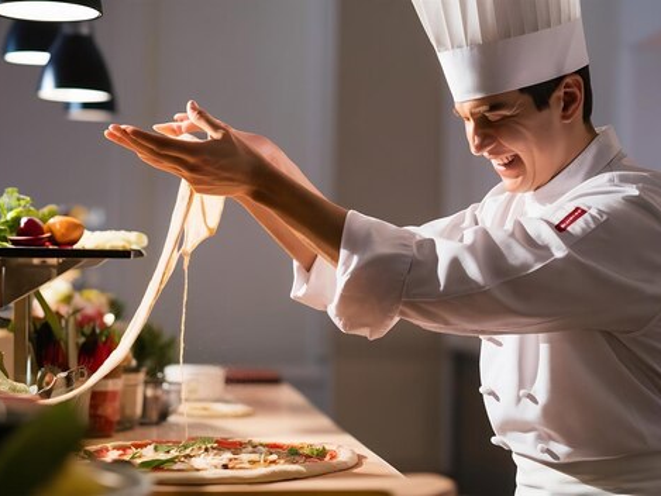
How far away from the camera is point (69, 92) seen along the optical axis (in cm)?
388

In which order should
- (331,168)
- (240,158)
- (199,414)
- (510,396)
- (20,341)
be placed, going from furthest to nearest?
(331,168)
(199,414)
(20,341)
(510,396)
(240,158)

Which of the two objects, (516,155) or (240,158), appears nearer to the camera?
(240,158)

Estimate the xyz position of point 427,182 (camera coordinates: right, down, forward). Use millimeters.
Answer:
(510, -344, 5946)

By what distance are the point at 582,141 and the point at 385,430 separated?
13.4ft

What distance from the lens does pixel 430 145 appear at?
19.6 ft

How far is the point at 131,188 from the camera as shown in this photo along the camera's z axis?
588cm

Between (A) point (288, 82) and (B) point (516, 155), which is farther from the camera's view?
(A) point (288, 82)

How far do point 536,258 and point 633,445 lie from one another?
0.38 m

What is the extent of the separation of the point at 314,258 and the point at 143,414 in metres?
0.86

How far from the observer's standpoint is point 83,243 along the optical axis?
245 centimetres

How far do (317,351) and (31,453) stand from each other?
17.3ft

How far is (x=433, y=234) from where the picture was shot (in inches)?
89.3

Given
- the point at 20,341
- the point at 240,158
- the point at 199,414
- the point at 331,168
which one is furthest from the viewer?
the point at 331,168

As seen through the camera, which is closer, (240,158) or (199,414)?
(240,158)

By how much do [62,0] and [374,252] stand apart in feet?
4.03

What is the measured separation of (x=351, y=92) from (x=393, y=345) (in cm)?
133

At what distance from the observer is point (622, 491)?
5.99 feet

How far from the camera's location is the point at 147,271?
591 cm

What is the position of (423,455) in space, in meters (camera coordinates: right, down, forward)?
(0.49, 1.09, 5.95)

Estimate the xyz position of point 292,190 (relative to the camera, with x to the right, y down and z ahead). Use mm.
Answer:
(-54, -81, 1605)

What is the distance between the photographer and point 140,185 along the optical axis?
589 centimetres

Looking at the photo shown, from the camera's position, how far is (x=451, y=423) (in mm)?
5885
